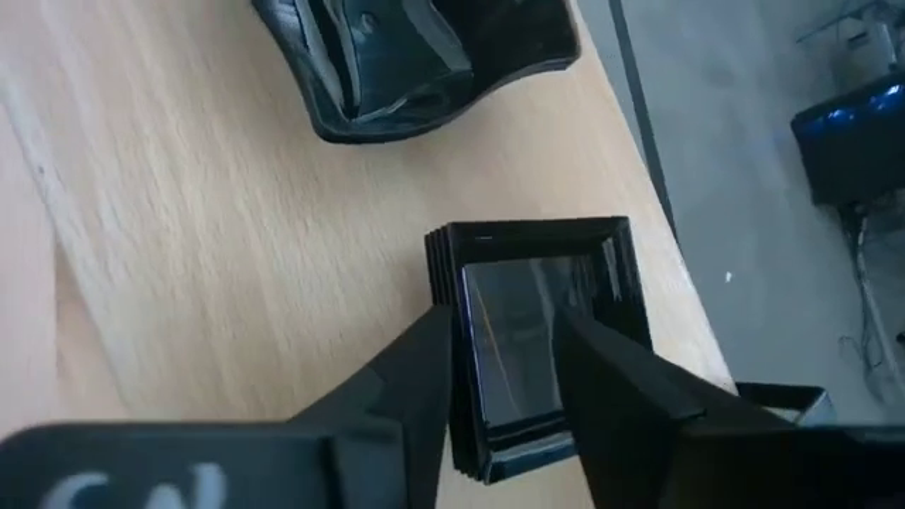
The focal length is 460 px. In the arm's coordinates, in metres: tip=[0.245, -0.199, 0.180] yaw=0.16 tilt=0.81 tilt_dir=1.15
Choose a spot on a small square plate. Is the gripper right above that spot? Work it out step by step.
Small square plate: pixel (538, 332)
Going straight down, the gripper lands at: (484, 333)
Error right in the picture ≈ 0.016 m
Error up in the picture ≈ 0.001 m
Picture right, in the arm's axes = (cos(yaw), sin(yaw)) = (cos(0.16), sin(0.16)) = (0.987, 0.159)
Picture up, in the arm's axes = (-sin(yaw), cos(yaw)) = (-0.159, 0.987)
Move = error right · picture right + error up · picture up = 0.016 · (0.987, 0.159) + 0.001 · (-0.159, 0.987) = (0.016, 0.004) m
Goal = tip + move = (0.245, -0.199) + (0.016, 0.004) = (0.261, -0.195) m
Distance to move = √(0.016² + 0.004²) = 0.016 m
Lined up (within 0.02 m)? 0.016 < 0.02, so yes
